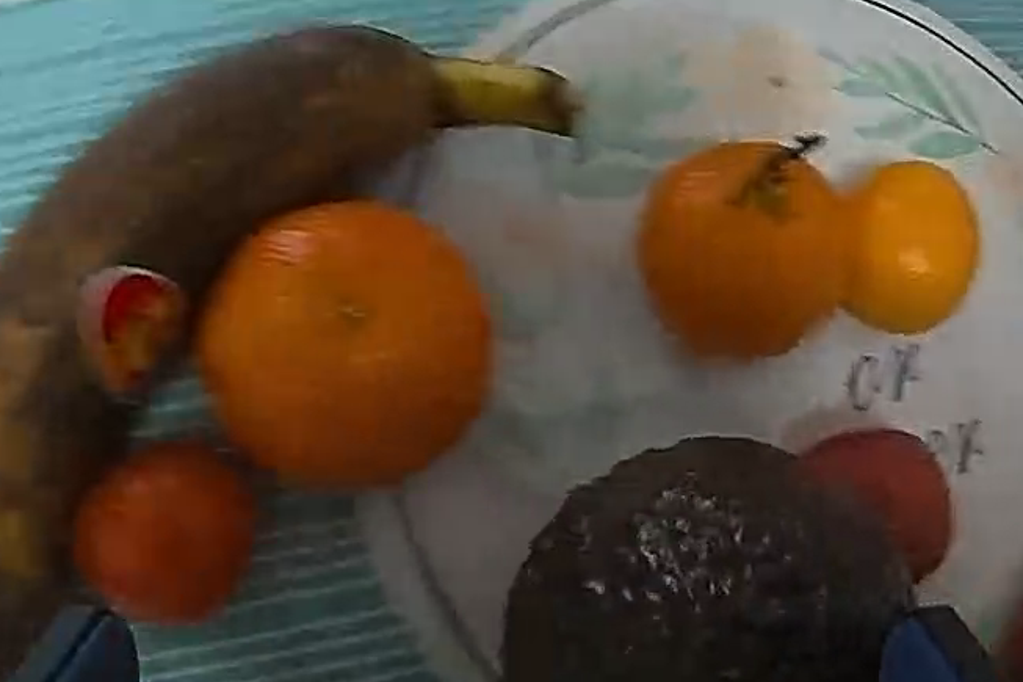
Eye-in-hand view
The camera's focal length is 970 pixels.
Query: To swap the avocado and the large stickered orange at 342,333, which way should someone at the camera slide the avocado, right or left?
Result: left
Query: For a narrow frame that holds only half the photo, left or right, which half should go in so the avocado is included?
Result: right
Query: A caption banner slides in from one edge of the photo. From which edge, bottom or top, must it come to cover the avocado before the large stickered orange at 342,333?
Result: bottom
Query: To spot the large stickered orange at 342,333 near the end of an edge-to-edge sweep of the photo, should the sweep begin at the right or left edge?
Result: right
